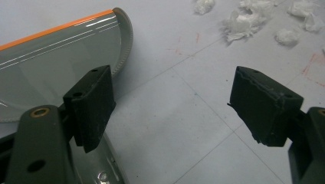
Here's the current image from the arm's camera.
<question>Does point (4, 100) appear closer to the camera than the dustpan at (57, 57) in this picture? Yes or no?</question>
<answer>Yes.</answer>
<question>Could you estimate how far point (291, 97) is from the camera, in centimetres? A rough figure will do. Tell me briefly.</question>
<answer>The distance between the lens and point (291, 97) is 7 centimetres.</answer>
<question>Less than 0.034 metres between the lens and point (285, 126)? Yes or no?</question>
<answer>No.</answer>
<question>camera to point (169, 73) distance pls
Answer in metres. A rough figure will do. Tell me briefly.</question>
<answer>Point (169, 73) is at a depth of 0.19 metres.</answer>
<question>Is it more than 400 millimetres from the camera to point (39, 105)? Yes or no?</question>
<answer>No.</answer>
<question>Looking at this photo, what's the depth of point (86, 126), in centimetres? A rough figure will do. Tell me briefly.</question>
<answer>Point (86, 126) is at a depth of 8 centimetres.</answer>
